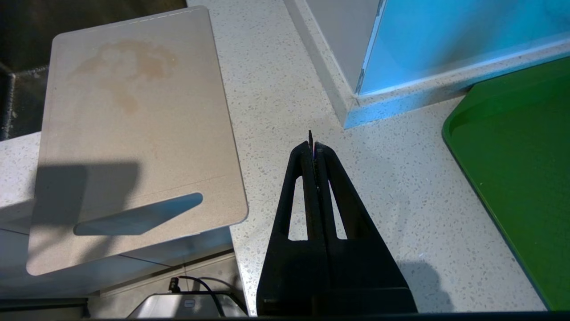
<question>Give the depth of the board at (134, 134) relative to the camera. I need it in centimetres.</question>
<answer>38.5 cm</answer>
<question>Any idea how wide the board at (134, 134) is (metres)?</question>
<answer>0.258 m</answer>
